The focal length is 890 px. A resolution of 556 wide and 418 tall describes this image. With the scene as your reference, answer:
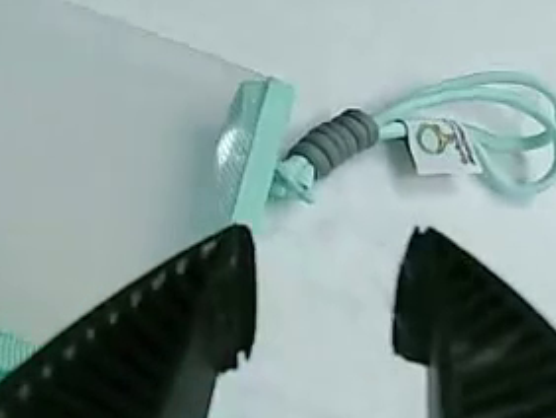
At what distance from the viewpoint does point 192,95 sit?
13.41 inches

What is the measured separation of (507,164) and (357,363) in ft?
0.42

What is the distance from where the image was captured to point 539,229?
35.9cm

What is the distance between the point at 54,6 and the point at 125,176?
0.273ft

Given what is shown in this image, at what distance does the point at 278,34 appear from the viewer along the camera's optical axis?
37.8cm

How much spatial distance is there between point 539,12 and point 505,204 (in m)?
0.14

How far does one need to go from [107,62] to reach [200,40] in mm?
43

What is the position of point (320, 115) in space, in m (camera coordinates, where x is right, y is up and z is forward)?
(0.017, 0.038, 0.358)

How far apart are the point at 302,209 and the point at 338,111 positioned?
57mm

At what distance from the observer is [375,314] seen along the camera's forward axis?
0.31 metres

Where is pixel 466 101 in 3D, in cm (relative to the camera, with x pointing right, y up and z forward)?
(8.4, 4.8, 39.2)

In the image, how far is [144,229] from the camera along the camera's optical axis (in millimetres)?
299

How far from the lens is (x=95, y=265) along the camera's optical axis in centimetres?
28.6

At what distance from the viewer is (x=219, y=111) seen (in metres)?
0.34

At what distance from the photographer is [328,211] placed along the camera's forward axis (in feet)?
1.08

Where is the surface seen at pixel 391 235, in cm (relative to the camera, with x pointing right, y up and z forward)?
(4.2, -1.0, 33.2)

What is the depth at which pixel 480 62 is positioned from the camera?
0.41 meters

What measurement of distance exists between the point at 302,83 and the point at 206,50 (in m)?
0.04
